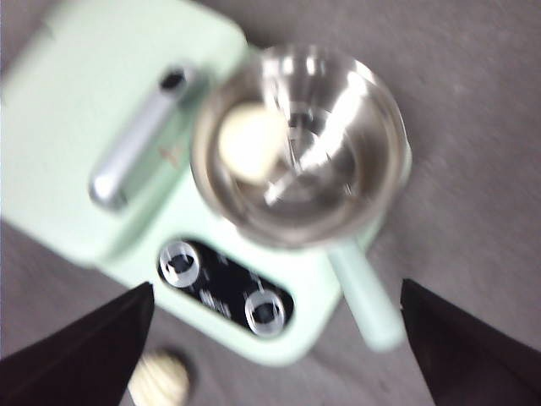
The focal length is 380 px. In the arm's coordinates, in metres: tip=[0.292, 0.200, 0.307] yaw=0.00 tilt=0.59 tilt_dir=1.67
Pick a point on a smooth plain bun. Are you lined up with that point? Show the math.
Smooth plain bun: pixel (252, 142)
Spot straight below the gripper: (291, 288)
Error right in the picture ≈ -0.030 m
Error up in the picture ≈ 0.109 m
Picture right, in the arm's axes = (cos(yaw), sin(yaw)) = (cos(0.00), sin(0.00)) = (1.000, 0.000)
Picture up, in the arm's axes = (-sin(yaw), cos(yaw)) = (0.000, 1.000)
Move = error right × picture right + error up × picture up = -0.030 × (1.000, 0.000) + 0.109 × (0.000, 1.000) = (-0.030, 0.109) m
Target = tip + move = (0.292, 0.200) + (-0.030, 0.109) = (0.262, 0.309) m
Length of the move = √((-0.030)² + 0.109²) = 0.113 m
Lined up (within 0.02 m)? 0.113 ≥ 0.02, so no
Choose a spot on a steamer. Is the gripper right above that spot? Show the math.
Steamer: pixel (300, 144)
Spot straight below the gripper: (291, 288)
Error right in the picture ≈ 0.007 m
Error up in the picture ≈ 0.116 m
Picture right, in the arm's axes = (cos(yaw), sin(yaw)) = (cos(0.00), sin(0.00)) = (1.000, 0.000)
Picture up, in the arm's axes = (-sin(yaw), cos(yaw)) = (0.000, 1.000)
Move = error right × picture right + error up × picture up = 0.007 × (1.000, 0.000) + 0.116 × (0.000, 1.000) = (0.007, 0.116) m
Target = tip + move = (0.292, 0.200) + (0.007, 0.116) = (0.299, 0.316) m
Length of the move = √(0.007² + 0.116²) = 0.116 m
Lined up (within 0.02 m)? 0.116 ≥ 0.02, so no
